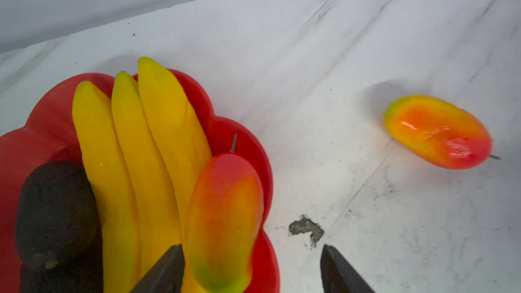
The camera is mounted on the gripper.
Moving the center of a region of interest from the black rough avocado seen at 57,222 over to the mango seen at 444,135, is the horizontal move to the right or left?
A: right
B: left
A
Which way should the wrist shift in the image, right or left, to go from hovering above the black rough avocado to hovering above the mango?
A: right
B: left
A
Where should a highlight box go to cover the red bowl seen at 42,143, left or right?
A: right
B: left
B
